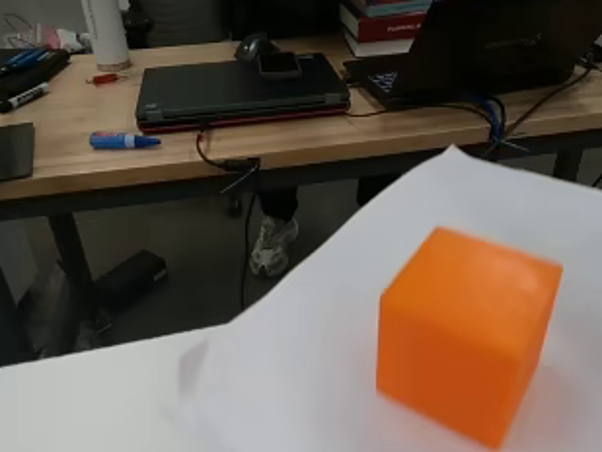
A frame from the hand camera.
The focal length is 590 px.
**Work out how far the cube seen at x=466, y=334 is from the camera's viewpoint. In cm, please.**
approximately 15.2 centimetres

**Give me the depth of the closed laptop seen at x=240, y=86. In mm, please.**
approximately 1054 millimetres

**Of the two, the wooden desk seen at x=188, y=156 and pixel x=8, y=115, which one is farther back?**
pixel x=8, y=115

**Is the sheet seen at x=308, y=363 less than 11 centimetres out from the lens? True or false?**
false

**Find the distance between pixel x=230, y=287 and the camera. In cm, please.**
approximately 192.3 centimetres

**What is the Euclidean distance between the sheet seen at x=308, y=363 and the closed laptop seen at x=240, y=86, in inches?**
approximately 36.0 inches

